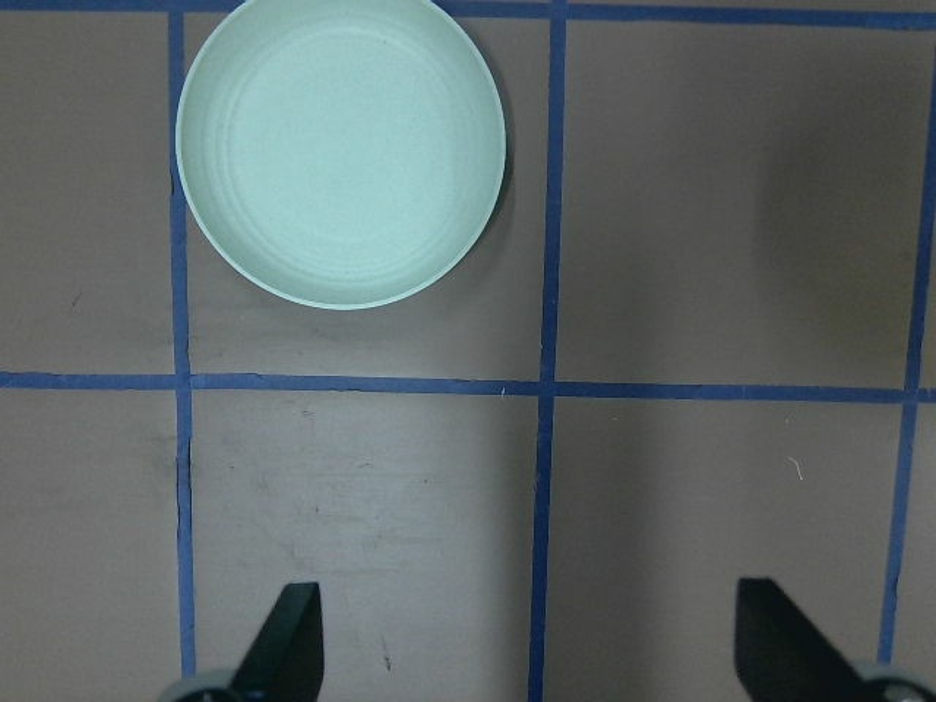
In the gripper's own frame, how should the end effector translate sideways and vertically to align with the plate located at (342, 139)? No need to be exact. Left: 95 mm and up: 164 mm.
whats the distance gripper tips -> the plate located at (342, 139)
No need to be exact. 347 mm.
